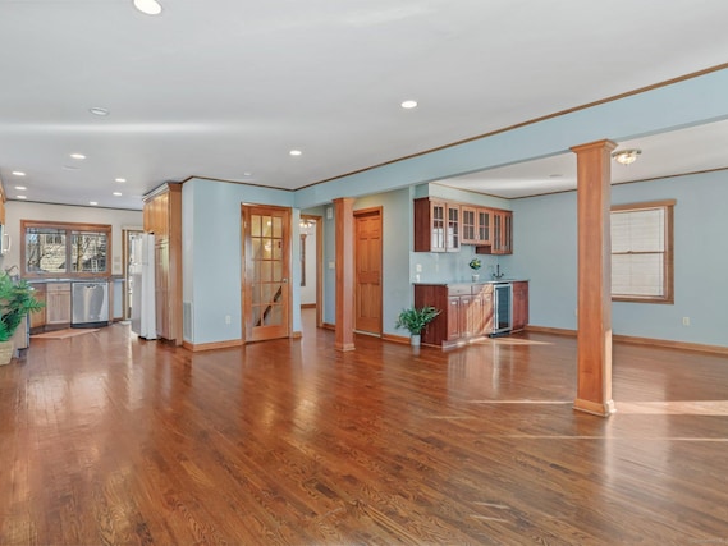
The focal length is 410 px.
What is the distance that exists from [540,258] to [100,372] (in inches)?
280

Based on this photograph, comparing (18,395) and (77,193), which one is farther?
(77,193)

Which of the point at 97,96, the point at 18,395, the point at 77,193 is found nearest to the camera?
the point at 97,96

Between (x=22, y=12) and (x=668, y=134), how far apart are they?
17.0 feet

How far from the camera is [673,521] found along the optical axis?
1.99 metres

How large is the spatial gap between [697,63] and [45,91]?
14.6ft

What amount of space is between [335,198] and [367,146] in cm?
170

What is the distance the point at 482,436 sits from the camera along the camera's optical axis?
2933 mm

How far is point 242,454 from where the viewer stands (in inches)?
102

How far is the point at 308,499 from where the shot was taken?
83.2 inches

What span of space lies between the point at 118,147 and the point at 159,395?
2.64 m

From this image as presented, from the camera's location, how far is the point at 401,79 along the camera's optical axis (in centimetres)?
290

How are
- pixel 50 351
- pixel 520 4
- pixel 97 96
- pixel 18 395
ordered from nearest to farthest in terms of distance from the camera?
1. pixel 520 4
2. pixel 97 96
3. pixel 18 395
4. pixel 50 351

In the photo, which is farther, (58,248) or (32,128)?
(58,248)

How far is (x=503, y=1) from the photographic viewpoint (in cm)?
208

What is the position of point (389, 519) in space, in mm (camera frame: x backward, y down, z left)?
(-1954, 1164, -118)

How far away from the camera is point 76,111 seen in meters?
3.31

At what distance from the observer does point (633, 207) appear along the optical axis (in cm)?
657

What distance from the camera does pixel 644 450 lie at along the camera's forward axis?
2749 mm

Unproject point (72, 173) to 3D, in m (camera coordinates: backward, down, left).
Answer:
(-5.50, -1.37, 4.01)

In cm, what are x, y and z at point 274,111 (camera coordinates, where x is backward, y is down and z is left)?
(-341, -134, 75)

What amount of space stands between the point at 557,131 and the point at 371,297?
418 cm

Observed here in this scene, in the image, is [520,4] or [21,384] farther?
[21,384]
